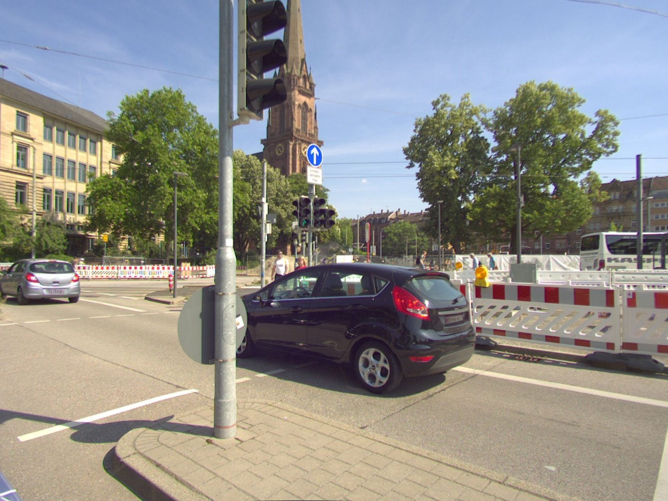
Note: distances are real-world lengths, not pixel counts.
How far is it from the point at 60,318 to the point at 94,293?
1001 centimetres

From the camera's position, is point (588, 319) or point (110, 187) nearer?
point (588, 319)

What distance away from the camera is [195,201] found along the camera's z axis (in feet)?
141

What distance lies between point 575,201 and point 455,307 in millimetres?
44829

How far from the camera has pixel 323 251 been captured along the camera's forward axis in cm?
5354

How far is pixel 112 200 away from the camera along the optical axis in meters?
43.1

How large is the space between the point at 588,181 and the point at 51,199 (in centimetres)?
6545

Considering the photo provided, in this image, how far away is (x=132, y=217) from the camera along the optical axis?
42.6 metres

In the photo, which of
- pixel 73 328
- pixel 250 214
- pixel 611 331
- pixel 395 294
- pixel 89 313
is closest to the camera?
pixel 395 294

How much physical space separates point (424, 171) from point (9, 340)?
143 ft

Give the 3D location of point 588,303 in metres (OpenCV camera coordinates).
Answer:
(3.77, 0.77, 6.50)

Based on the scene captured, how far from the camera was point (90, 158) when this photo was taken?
57.6m

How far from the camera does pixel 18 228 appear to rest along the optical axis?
39544 millimetres

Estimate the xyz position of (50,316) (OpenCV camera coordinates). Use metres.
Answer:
(-7.35, 1.67, 10.29)

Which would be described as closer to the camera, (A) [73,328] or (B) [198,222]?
(A) [73,328]

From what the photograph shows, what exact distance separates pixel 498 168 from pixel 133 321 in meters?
47.9

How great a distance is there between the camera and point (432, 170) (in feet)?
149

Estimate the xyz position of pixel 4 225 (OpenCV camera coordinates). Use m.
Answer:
(-32.69, -2.44, 39.09)

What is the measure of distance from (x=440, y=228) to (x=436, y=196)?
30.1 feet

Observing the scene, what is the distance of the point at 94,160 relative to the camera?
58.4m

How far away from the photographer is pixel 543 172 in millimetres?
46122

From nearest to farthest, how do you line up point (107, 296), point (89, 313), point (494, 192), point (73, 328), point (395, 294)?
point (395, 294) < point (73, 328) < point (89, 313) < point (107, 296) < point (494, 192)

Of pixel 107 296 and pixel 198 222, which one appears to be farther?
pixel 198 222
